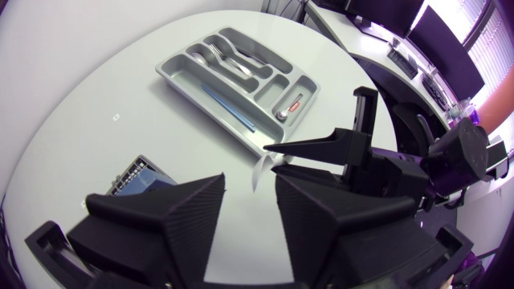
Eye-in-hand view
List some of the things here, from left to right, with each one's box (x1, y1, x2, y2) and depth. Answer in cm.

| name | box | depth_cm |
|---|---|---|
| blue box | [116, 168, 177, 196] | 13.9 |
| gray cutlery tray | [156, 27, 320, 157] | 47.8 |
| blue chopstick | [201, 84, 255, 132] | 41.6 |
| metal spoon | [275, 93, 303, 122] | 43.3 |

